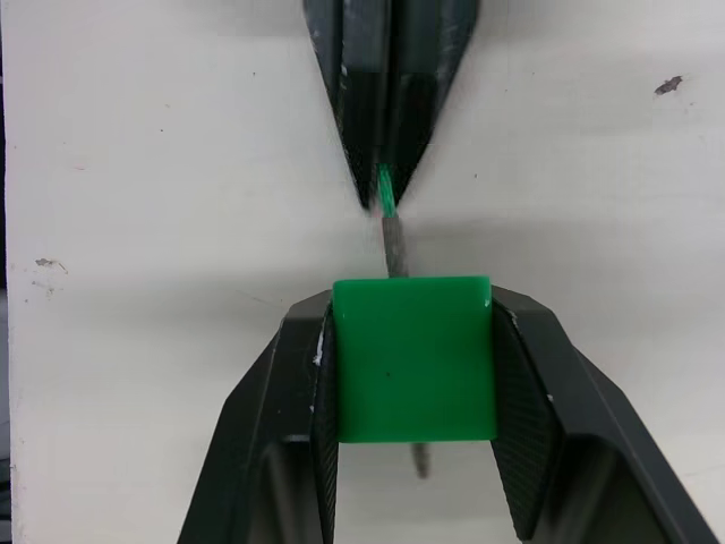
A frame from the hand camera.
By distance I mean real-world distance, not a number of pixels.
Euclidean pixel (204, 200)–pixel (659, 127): 109 millimetres
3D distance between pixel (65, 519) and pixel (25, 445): 20 millimetres
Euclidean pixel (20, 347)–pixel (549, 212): 129 millimetres
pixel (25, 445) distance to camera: 104 millimetres
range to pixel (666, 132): 104 millimetres
